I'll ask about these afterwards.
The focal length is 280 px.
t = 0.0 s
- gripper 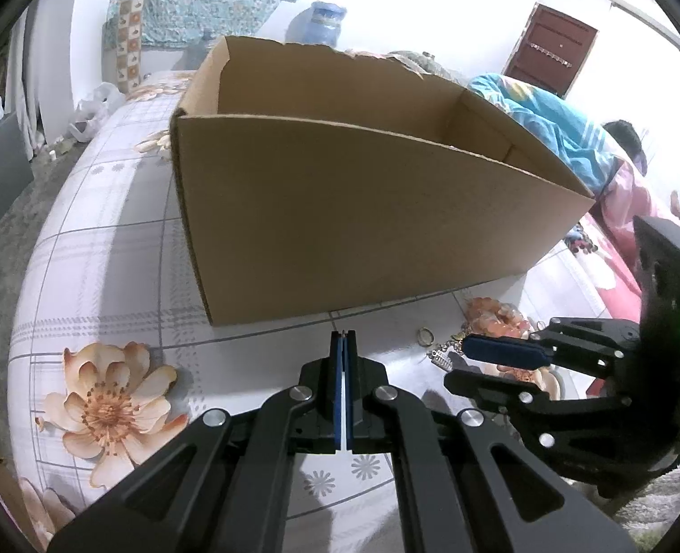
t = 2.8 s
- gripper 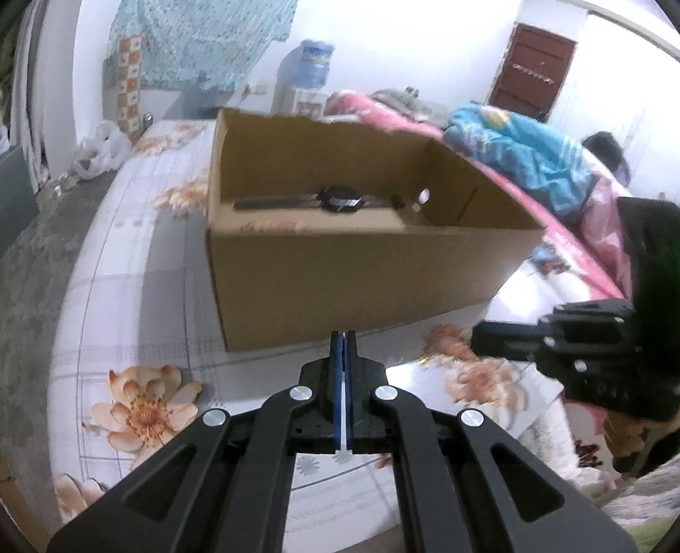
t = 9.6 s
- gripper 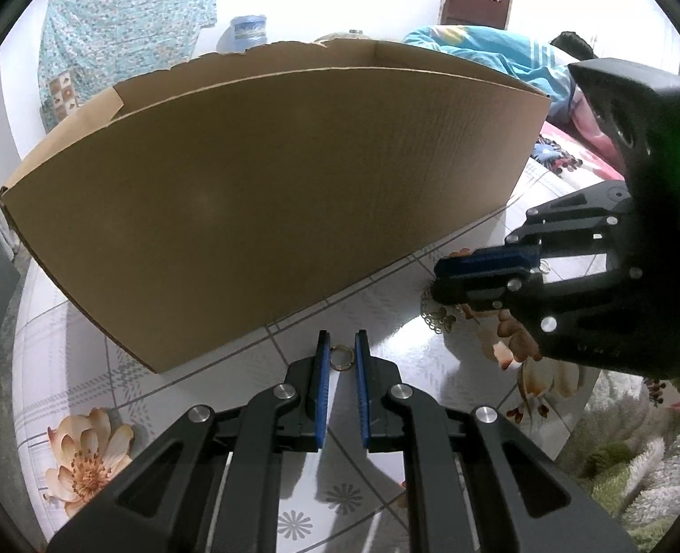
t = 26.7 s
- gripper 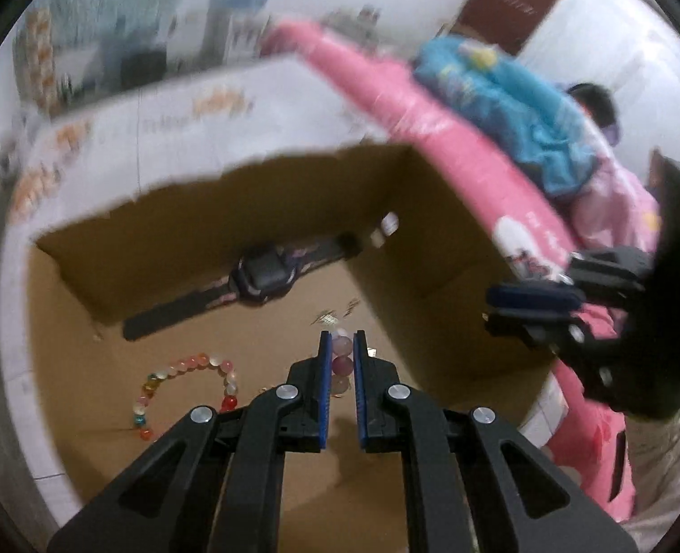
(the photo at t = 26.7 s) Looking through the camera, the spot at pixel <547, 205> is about 18.5 inches away.
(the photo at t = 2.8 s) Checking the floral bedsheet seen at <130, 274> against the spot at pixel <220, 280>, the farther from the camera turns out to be the floral bedsheet seen at <130, 274>.
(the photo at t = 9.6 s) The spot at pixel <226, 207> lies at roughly 3.0 inches from the camera.
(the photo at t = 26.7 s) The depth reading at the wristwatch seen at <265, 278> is 8.7 inches.
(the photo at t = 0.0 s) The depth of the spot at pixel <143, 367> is 4.4 inches.
